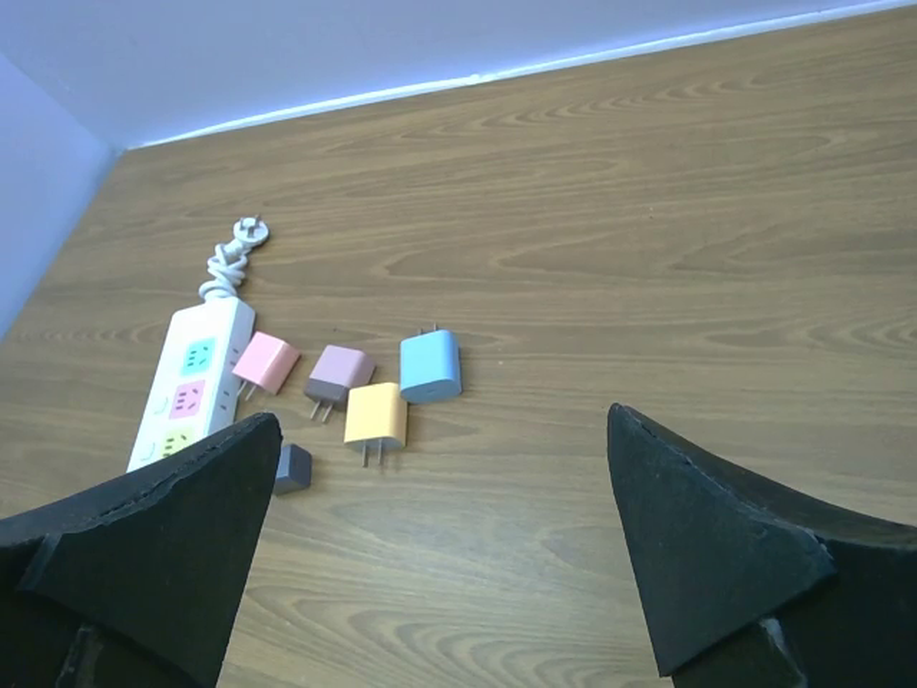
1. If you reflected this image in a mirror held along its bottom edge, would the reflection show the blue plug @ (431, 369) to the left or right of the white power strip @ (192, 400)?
Right
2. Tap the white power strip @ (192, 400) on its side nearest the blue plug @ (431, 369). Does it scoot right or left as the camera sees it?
Left
